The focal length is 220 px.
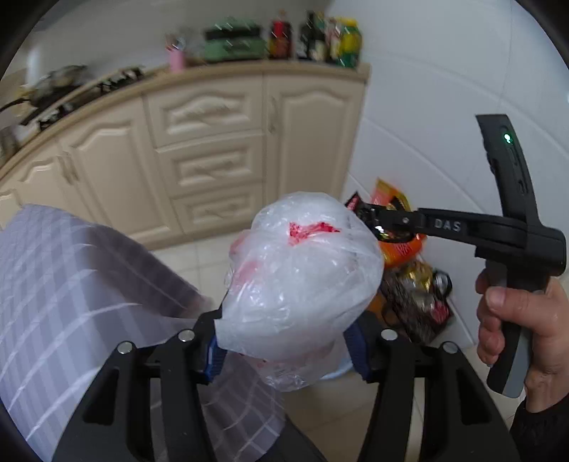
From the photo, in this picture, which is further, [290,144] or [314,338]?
[290,144]

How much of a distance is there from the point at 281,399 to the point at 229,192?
793 mm

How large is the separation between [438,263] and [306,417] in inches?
27.74

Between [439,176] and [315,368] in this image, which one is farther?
[439,176]

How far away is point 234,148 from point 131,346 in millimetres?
792

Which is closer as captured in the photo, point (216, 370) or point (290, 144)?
point (216, 370)

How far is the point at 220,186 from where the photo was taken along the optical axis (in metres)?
0.848

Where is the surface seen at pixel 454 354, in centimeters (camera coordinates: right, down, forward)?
(6.3, 4.4, 5.5)

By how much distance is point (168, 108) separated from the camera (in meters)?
0.546

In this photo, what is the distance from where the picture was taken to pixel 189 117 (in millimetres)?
599

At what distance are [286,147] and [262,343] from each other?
0.844 m

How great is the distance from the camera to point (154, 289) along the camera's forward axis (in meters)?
0.278

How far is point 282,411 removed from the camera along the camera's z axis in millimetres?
237

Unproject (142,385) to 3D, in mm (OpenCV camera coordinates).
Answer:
(-52, 53, 52)

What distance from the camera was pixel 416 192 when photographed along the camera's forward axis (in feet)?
2.104

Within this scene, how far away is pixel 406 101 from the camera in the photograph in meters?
0.542

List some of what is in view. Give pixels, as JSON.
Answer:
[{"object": "wrapper", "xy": [359, 208]}, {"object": "crumpled clear plastic bag", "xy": [302, 281]}, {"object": "grey checked cloth", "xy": [71, 284]}]

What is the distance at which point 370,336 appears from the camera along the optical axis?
0.077 meters
